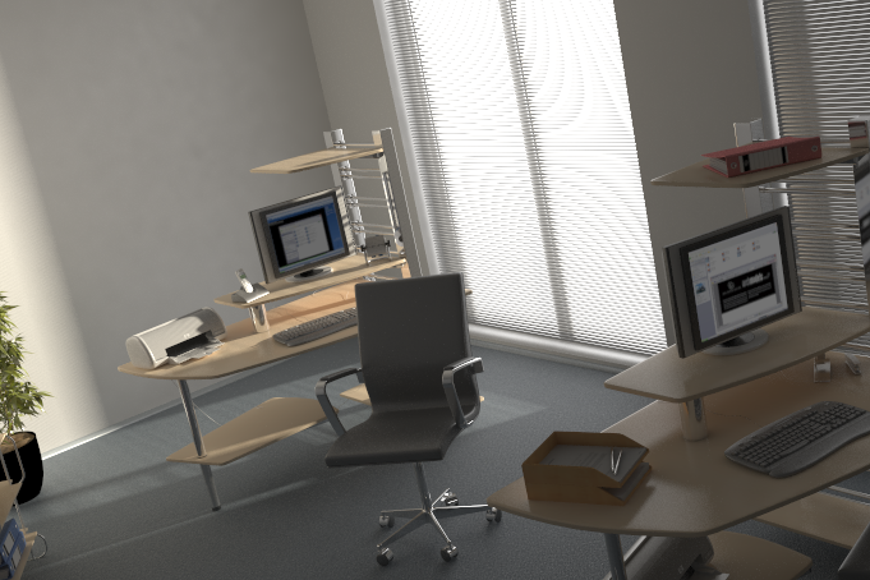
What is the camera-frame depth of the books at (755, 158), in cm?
374.9
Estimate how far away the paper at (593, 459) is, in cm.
334.0
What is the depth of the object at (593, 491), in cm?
335.0
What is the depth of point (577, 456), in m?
3.306
